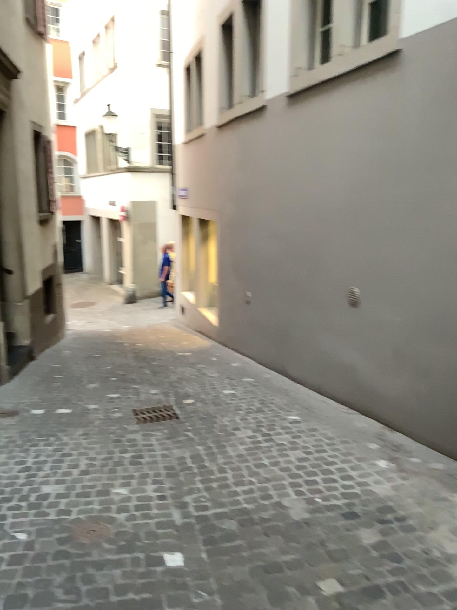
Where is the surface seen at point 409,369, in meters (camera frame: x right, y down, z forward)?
(1.30, 0.51, 3.64)

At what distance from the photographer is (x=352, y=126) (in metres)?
4.12

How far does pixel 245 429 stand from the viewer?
13.1 feet

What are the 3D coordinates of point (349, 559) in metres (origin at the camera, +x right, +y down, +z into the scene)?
(0.54, 1.16, 2.26)

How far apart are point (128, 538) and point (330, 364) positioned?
107 inches

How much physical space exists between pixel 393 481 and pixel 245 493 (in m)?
0.87

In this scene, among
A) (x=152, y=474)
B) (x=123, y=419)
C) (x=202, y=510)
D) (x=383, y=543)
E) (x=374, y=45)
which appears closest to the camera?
(x=383, y=543)

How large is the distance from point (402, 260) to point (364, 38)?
5.79 ft

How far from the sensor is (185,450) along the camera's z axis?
359 centimetres

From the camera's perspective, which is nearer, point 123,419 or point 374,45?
point 374,45

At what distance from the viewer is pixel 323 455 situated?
341 cm

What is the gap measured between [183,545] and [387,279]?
2385 mm

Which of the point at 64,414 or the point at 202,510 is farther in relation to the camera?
the point at 64,414

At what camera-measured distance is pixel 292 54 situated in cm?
497

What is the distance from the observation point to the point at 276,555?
2322 mm

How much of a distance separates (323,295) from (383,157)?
1.44m

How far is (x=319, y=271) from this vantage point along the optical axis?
4805 millimetres

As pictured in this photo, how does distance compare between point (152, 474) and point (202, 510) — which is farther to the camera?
point (152, 474)

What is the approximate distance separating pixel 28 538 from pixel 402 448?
2395mm

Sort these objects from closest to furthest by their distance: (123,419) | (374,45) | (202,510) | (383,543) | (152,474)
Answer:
(383,543), (202,510), (152,474), (374,45), (123,419)

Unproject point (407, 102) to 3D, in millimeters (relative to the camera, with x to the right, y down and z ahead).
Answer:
(1227, -1337, 3486)

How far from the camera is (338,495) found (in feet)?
9.34

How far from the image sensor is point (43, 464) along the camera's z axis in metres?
3.34
